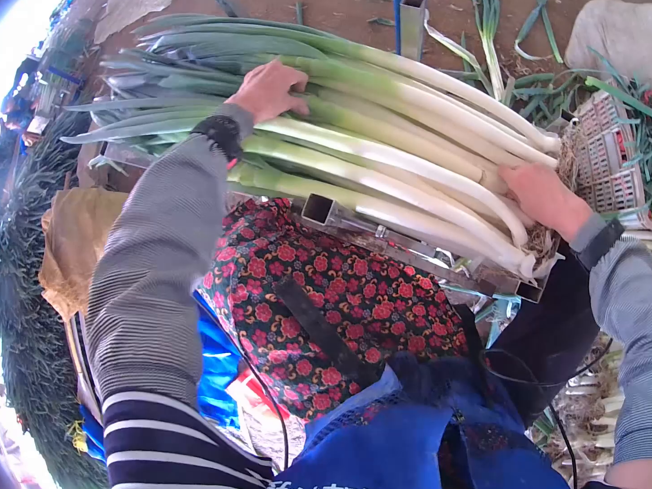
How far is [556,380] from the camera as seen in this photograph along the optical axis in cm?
26.3

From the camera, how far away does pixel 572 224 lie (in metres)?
0.221

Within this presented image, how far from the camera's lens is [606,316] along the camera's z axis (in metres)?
0.175

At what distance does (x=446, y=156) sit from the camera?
1.174 feet

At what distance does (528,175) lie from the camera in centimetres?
26.8

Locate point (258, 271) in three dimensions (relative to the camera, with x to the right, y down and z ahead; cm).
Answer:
(-9.0, 3.5, 36.0)

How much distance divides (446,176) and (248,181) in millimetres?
270

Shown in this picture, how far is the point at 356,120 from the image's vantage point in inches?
15.01

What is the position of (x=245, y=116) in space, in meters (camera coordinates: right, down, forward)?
(-0.092, -0.137, 0.272)

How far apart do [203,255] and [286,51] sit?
33.6 centimetres

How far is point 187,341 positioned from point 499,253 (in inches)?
13.91

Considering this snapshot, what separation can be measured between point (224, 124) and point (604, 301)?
0.448m

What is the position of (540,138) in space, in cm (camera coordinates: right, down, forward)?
(31.1, -16.1, 29.7)

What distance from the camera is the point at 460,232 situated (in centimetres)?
32.8

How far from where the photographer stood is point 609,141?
1.297 feet

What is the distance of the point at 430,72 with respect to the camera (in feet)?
1.099
